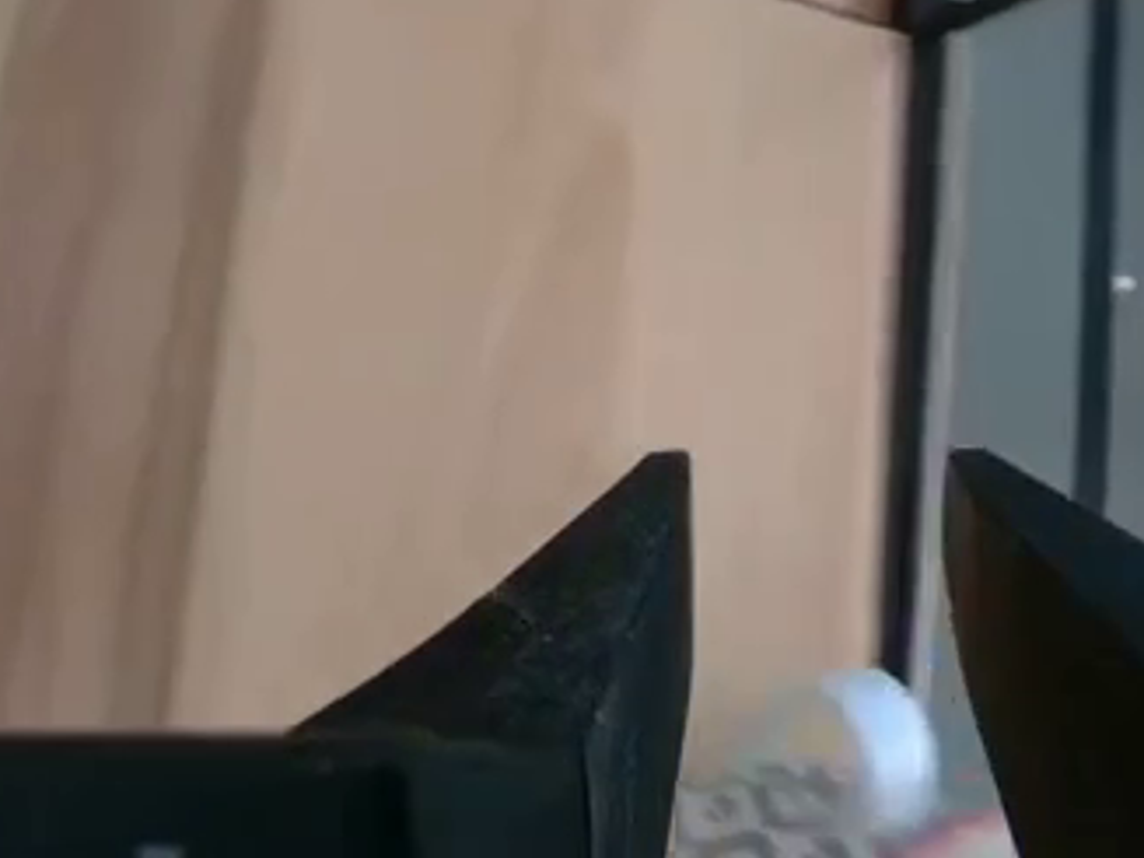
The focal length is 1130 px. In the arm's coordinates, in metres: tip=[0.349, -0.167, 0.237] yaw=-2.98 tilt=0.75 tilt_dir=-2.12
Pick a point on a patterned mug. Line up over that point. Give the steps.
Patterned mug: pixel (785, 835)
Where the gripper would land: (348, 490)
Error right in the image ≈ 0.082 m
Error up in the image ≈ -0.074 m
Image right, in the arm's axes = (cos(yaw), sin(yaw)) = (cos(-2.98), sin(-2.98)) = (-0.987, -0.161)
Image up, in the arm's axes = (-sin(yaw), cos(yaw)) = (0.161, -0.987)
Move = error right × image right + error up × image up = 0.082 × (-0.987, -0.161) + (-0.074) × (0.161, -0.987) = (-0.093, 0.060) m
Target = tip + move = (0.349, -0.167) + (-0.093, 0.060) = (0.256, -0.107) m
Length of the move = √((-0.093)² + 0.060²) = 0.111 m
Lined up already (within 0.02 m)? 0.111 ≥ 0.02, so no
